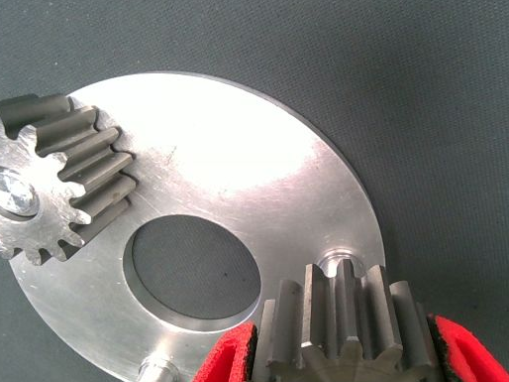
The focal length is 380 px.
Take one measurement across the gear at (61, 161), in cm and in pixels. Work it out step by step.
Actual size ≈ 4.6 cm
Opposite edges: (61, 95), (61, 260)
Size in pixels = 260 - 95 = 165 px
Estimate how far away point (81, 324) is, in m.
0.154
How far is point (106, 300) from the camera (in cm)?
14.7
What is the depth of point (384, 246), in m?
0.135
